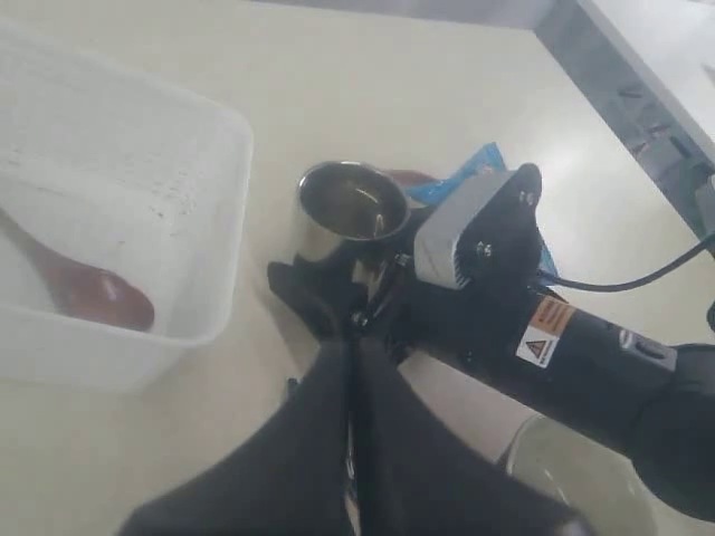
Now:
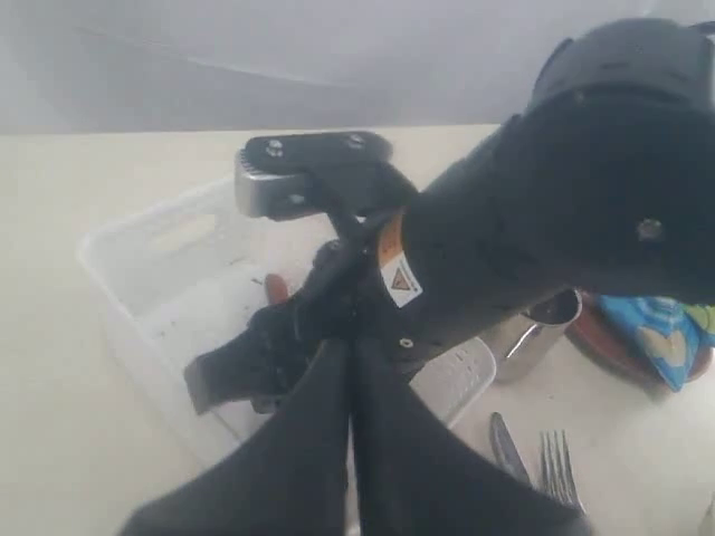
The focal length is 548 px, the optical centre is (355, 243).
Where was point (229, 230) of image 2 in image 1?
out of view
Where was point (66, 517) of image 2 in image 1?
out of view
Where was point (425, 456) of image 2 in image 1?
on the gripper
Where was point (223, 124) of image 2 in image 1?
out of view
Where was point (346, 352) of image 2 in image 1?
on the gripper
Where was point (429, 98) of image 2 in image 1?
out of view
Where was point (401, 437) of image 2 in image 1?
on the gripper
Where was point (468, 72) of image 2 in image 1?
out of view
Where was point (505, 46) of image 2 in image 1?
out of view
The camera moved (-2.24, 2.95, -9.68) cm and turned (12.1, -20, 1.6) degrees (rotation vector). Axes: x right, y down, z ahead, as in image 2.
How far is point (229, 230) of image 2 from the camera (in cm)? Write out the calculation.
Same point in image 1: out of view, so can't triangulate
Depth ≈ 46.4 cm
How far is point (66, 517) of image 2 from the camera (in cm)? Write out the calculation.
Same point in image 1: out of view, so can't triangulate
Depth ≈ 31.1 cm
